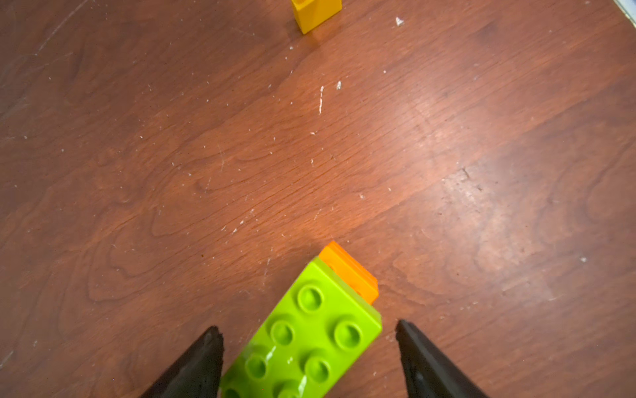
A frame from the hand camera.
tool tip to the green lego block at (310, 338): 1.8 cm
